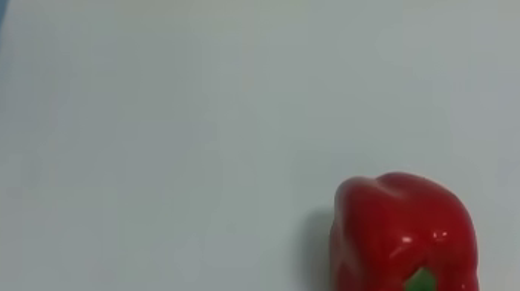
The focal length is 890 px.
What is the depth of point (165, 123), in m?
0.561
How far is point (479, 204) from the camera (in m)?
0.521
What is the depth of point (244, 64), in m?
0.602
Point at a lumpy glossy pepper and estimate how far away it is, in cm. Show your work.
Pixel: (407, 260)
Edges: (332, 263), (477, 251)
Span in pixels = √((477 - 332)² + (263 - 251)²) = 145 px
Actual span ≈ 7.2 cm
Depth = focal length · actual span / span in pixels = 890 · 7.2 / 145 = 44.2 cm
